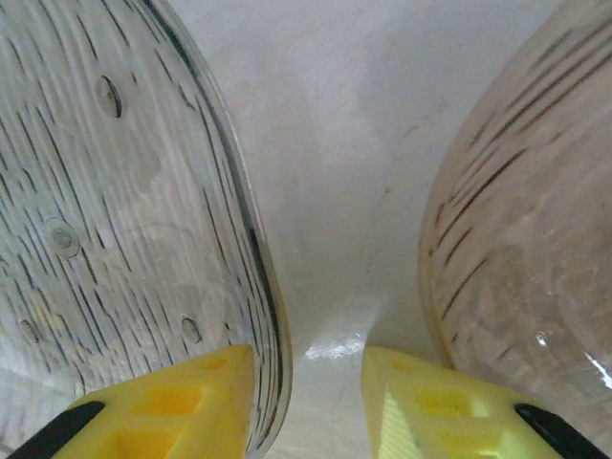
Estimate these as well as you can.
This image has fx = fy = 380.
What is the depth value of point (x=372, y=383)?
Roughly 8.1 cm from the viewpoint.
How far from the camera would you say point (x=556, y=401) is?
Around 7.9 cm.
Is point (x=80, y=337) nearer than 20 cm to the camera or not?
Yes
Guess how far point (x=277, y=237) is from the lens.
8.5 cm.
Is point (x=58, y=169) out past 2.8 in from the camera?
Yes
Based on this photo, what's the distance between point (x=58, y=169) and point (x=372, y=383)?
Close to 9.5 cm.
